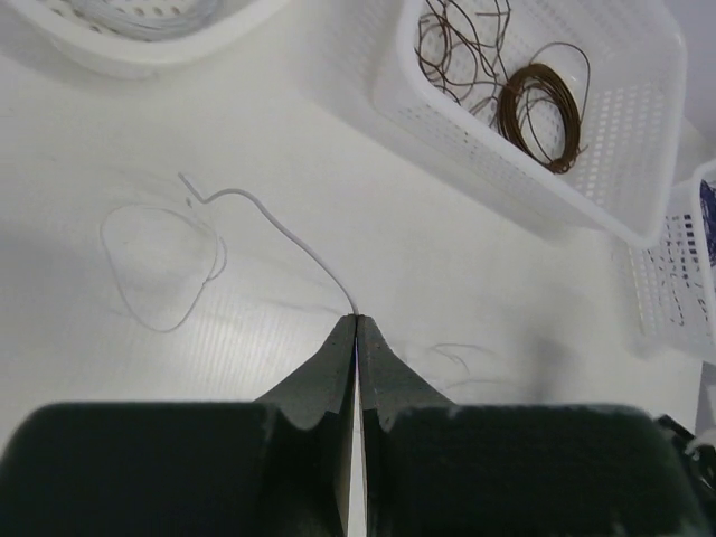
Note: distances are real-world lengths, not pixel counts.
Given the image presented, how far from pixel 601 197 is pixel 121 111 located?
477 millimetres

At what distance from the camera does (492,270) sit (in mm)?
465

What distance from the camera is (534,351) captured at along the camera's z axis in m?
0.494

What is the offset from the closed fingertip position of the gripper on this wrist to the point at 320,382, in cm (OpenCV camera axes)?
(-0.6, 0.4, -6.1)

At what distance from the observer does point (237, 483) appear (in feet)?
0.099

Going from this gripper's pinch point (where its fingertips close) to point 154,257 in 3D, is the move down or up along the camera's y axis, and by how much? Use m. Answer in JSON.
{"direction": "up", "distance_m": 0.029}

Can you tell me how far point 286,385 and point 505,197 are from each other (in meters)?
0.438

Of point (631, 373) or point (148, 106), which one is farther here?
point (631, 373)

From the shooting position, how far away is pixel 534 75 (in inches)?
19.13

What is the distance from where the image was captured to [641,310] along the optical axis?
60.1 centimetres

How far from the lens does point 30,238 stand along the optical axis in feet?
0.875

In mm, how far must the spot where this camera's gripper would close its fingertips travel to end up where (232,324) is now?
201

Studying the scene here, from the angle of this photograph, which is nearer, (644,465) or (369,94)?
(644,465)

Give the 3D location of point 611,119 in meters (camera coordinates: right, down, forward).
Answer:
(0.297, -0.185, 0.514)

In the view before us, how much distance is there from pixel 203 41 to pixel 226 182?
107mm

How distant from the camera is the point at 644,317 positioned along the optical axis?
0.599 m

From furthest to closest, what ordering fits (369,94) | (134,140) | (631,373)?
(631,373) → (369,94) → (134,140)

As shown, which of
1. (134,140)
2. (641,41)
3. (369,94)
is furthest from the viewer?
(641,41)

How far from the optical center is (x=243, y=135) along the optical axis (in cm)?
33.4

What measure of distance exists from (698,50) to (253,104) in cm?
60.8

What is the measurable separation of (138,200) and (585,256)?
19.80 inches

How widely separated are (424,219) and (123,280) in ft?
0.857

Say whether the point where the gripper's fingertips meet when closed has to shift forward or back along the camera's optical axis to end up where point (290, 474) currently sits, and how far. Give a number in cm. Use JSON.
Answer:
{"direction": "back", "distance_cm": 10.8}

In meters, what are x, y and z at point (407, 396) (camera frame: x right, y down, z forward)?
(0.009, 0.022, 0.080)

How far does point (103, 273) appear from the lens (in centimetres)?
28.6

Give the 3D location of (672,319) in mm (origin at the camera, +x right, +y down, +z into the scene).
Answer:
(400, 56, 556)

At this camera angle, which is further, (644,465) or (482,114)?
(482,114)
